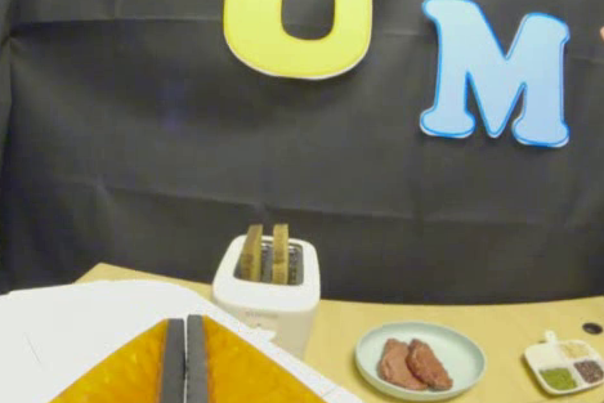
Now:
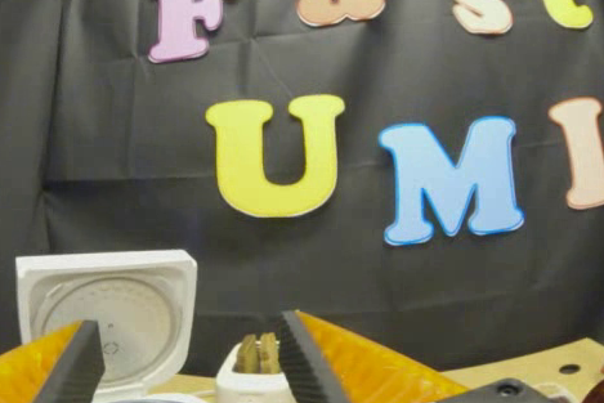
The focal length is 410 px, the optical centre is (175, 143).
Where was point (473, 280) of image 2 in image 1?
[509, 197]
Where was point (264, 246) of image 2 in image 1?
[274, 113]
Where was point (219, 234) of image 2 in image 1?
[219, 93]
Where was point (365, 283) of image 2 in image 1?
[390, 178]
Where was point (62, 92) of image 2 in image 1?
out of view
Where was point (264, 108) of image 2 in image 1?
out of view
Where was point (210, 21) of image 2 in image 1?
out of view
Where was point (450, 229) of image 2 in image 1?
[492, 129]
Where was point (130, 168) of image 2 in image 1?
[116, 12]
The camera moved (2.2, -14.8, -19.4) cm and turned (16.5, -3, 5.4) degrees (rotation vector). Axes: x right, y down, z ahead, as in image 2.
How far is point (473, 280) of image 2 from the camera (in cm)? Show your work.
In image 1: (509, 197)
Lens distortion: too large to triangulate
Depth ~ 74.9 cm
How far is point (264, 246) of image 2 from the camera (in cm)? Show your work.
In image 1: (274, 113)
Lens distortion: too large to triangulate
Depth ~ 99.3 cm
